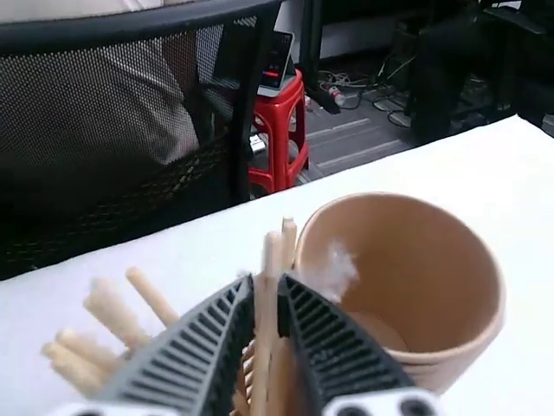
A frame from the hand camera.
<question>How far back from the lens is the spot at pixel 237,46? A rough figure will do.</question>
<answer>20 inches</answer>
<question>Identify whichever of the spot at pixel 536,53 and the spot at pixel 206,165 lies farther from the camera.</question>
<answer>The spot at pixel 536,53</answer>
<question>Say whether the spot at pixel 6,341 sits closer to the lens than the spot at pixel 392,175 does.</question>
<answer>Yes</answer>
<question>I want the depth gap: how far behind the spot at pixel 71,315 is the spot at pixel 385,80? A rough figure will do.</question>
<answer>73 inches</answer>
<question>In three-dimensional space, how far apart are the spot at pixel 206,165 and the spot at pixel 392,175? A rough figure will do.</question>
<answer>12 inches</answer>
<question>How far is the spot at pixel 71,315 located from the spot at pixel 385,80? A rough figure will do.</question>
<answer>85 inches</answer>
